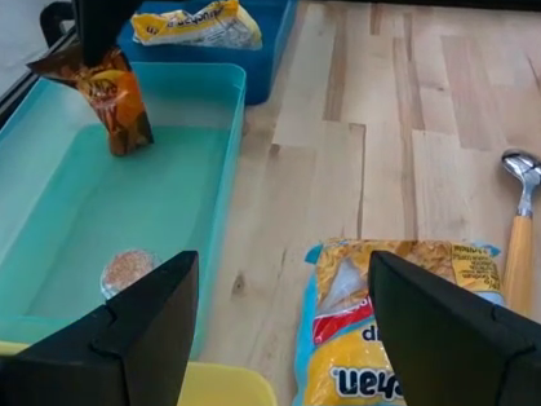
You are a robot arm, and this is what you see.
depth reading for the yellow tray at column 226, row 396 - 222 millimeters
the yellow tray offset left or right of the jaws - left 22 millimeters
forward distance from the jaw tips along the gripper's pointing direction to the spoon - 249 millimeters
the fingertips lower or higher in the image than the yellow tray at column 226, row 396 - higher
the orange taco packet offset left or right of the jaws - left 133 millimeters
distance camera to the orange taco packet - 351 millimeters
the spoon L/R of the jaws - right
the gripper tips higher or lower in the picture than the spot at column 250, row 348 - higher
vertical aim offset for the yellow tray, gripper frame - down 121 millimeters
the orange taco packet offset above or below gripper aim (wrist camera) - up 24 millimeters
